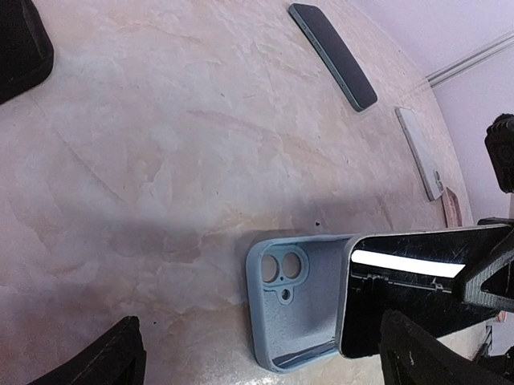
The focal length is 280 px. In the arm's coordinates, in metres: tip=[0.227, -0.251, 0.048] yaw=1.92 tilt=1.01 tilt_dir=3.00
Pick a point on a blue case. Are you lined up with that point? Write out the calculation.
Blue case: at (295, 324)
Where the gripper would land if lowered straight down: (208, 325)
Error right in the image ≈ 0.057 m
Error up in the image ≈ -0.003 m
Image right, in the arm's axes = (cos(yaw), sin(yaw)) = (cos(1.92), sin(1.92)) = (-0.342, 0.940)
Image up, in the arm's axes = (-sin(yaw), cos(yaw)) = (-0.940, -0.342)
Move = error right × image right + error up × image up = 0.057 × (-0.342, 0.940) + (-0.003) × (-0.940, -0.342) = (-0.017, 0.055) m
Target = tip + move = (0.227, -0.251) + (-0.017, 0.055) = (0.210, -0.196) m
Distance to move = √((-0.017)² + 0.055²) = 0.058 m
Lined up (within 0.02 m)? 0.058 ≥ 0.02, so no
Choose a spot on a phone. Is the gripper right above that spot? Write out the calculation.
Phone: at (309, 18)
Where the gripper would land if lowered straight down: (208, 325)
Error right in the image ≈ 0.098 m
Error up in the image ≈ 0.303 m
Image right, in the arm's axes = (cos(yaw), sin(yaw)) = (cos(1.92), sin(1.92)) = (-0.342, 0.940)
Image up, in the arm's axes = (-sin(yaw), cos(yaw)) = (-0.940, -0.342)
Move = error right × image right + error up × image up = 0.098 × (-0.342, 0.940) + 0.303 × (-0.940, -0.342) = (-0.318, -0.012) m
Target = tip + move = (0.227, -0.251) + (-0.318, -0.012) = (-0.091, -0.263) m
Distance to move = √((-0.318)² + (-0.012)²) = 0.318 m
Lined up (within 0.02 m)? 0.318 ≥ 0.02, so no
